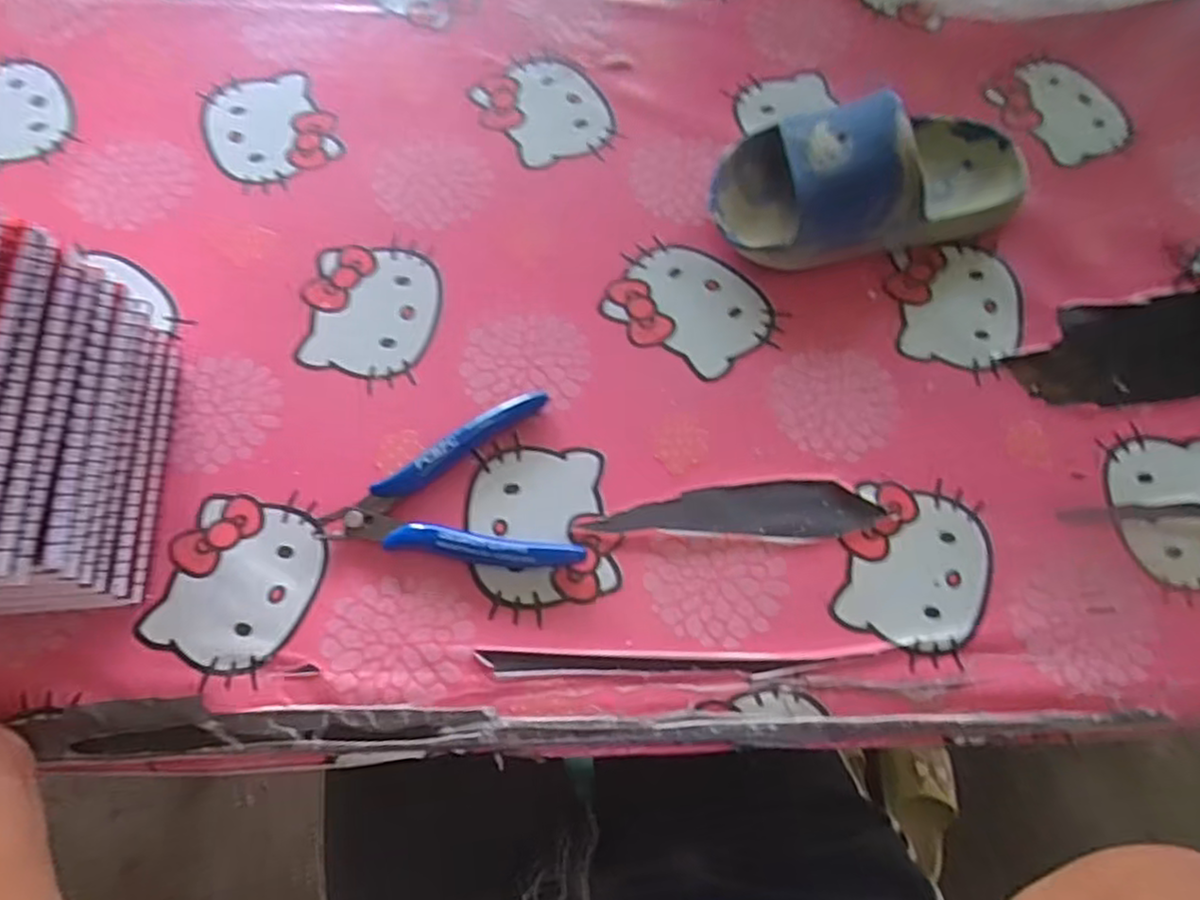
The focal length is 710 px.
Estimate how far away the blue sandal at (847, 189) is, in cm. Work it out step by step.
Opposite edges: (709, 205), (1016, 147)
Real size parallel to the image plane ≈ 16.9 cm
Size in the image = sqrt((1016 - 709)^2 + (205 - 147)^2) = 312 px
Depth = focal length * real size / size in the image = 710 * 16.9 / 312 = 38.5 cm
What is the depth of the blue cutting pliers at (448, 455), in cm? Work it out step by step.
Opposite edges: (316, 521), (585, 557)
Real size parallel to the image plane ≈ 13.0 cm
Size in the image = sqrt((585 - 316)^2 + (557 - 521)^2) = 271 px
Depth = focal length * real size / size in the image = 710 * 13.0 / 271 = 34.1 cm
